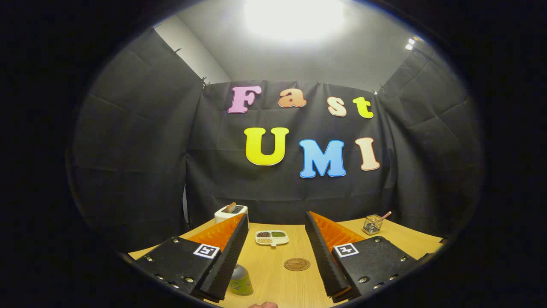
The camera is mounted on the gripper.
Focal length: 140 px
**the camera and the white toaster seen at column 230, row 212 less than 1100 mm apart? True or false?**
True

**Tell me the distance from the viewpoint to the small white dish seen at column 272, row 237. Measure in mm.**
532 mm

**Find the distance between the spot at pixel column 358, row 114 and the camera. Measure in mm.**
898 mm

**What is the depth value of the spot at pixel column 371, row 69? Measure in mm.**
1279 mm

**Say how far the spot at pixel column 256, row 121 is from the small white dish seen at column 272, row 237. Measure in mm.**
776 mm

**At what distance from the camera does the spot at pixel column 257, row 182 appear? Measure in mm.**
827 mm

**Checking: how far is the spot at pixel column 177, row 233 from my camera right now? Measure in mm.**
647 mm

